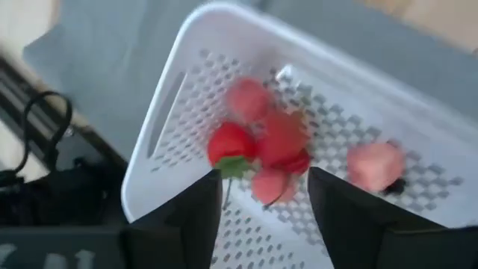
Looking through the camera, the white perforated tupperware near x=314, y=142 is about one hundred eighty-seven millimetres away.
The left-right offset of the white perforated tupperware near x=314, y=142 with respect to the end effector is forty-six millimetres right.
